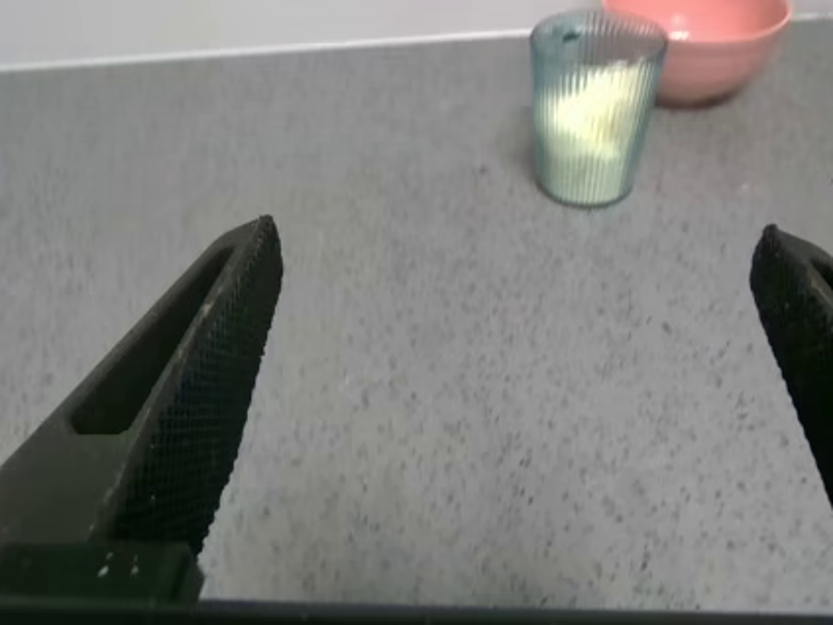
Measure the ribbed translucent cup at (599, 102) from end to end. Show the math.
Physical size: about 13.0 cm
Opposite edges: (599, 10), (599, 205)
Size in the image = 205 - 10 = 195 px
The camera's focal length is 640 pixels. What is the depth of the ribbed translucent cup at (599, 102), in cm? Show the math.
Depth = focal length * physical size / size in the image = 640 * 13.0 / 195 = 42.7 cm
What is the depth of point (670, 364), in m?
0.343
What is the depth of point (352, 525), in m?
0.287
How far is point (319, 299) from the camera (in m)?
0.392
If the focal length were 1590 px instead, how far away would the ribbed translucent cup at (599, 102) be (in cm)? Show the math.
Depth = focal length * physical size / size in the image = 1590 * 13.0 / 195 = 106.0 cm
